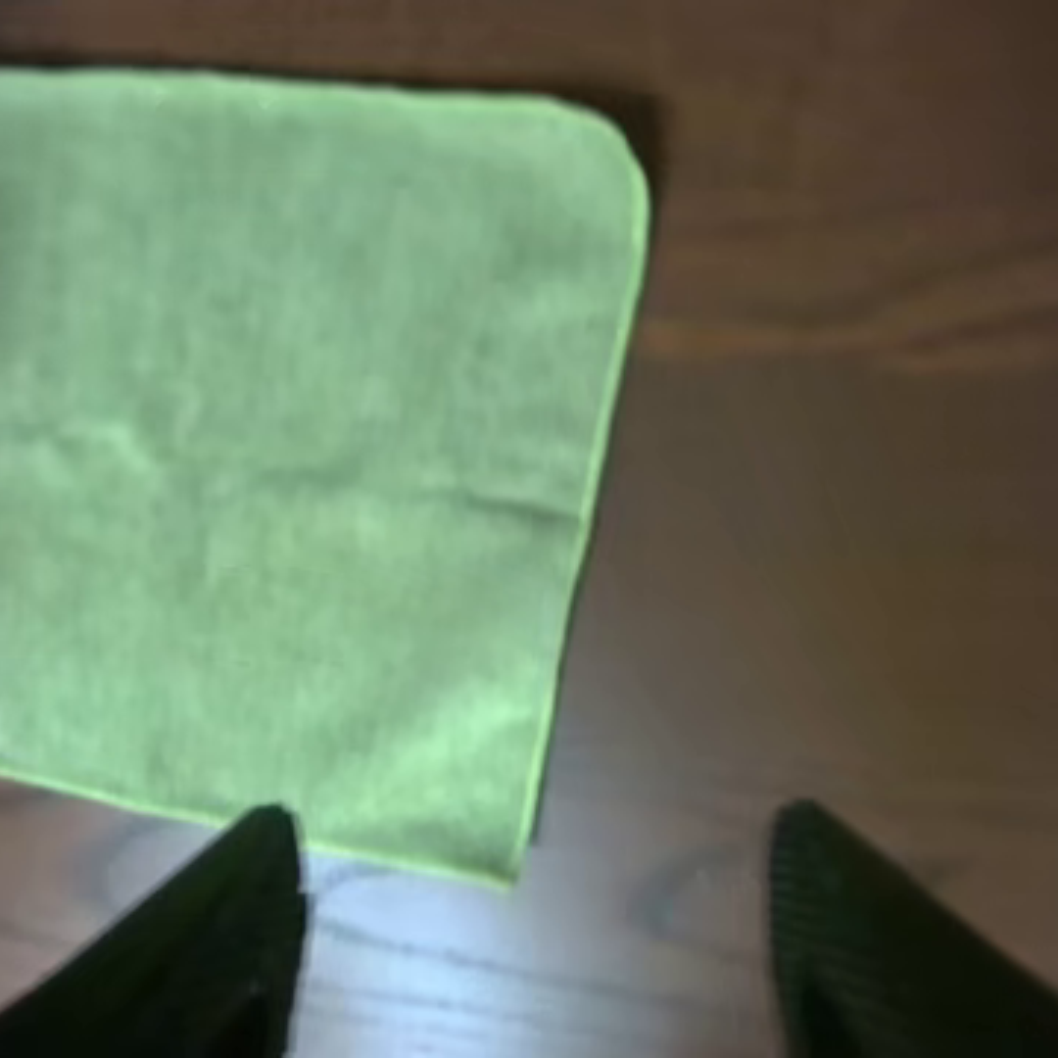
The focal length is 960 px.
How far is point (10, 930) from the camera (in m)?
0.411
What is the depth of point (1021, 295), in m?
0.339
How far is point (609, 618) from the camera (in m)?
0.366
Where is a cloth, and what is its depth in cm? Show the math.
Position in the image: (268, 289)
Endpoints: (208, 821), (262, 79)
Span in pixels = √((262 − 208)² + (821 − 79)²) = 744 px
Physical span ≈ 29.9 cm
Depth = focal length × physical span / span in pixels = 960 × 29.9 / 744 = 38.6 cm
